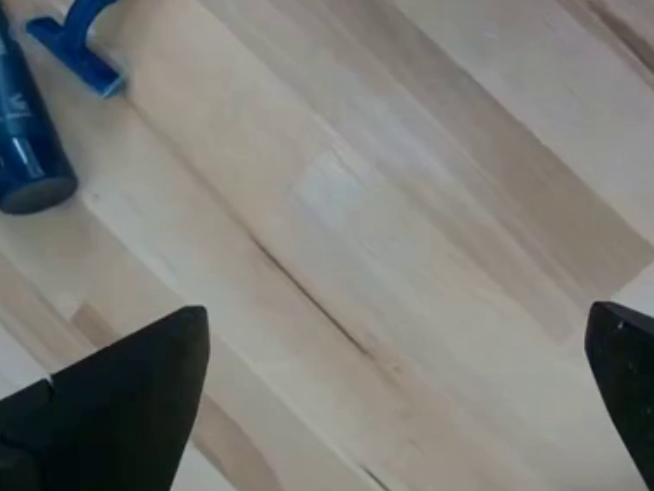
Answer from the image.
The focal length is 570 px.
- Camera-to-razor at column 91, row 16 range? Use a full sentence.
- As far as I can tell, the razor at column 91, row 16 is 198 mm from the camera.
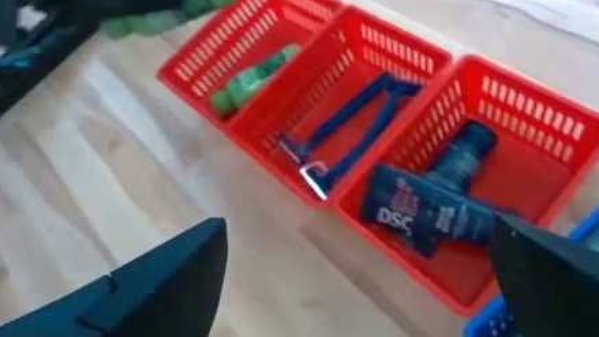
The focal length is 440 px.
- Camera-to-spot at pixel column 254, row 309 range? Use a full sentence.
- As far as I can tell, the spot at pixel column 254, row 309 is 345 mm from the camera.
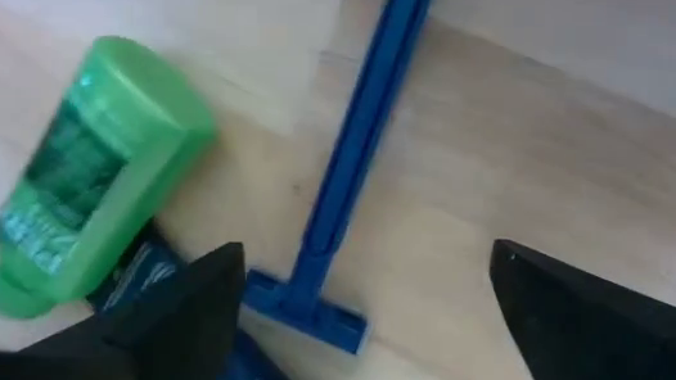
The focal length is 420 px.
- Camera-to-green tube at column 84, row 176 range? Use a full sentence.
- As far as I can tell, the green tube at column 84, row 176 is 108 mm from the camera.
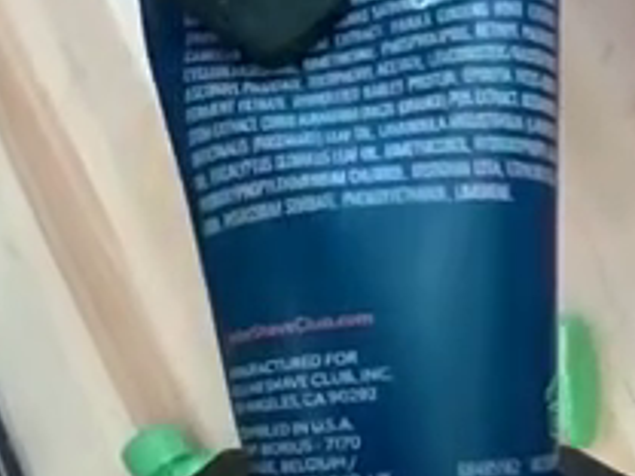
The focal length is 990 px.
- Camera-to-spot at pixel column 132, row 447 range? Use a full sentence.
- As far as I can tell, the spot at pixel column 132, row 447 is 349 mm from the camera.
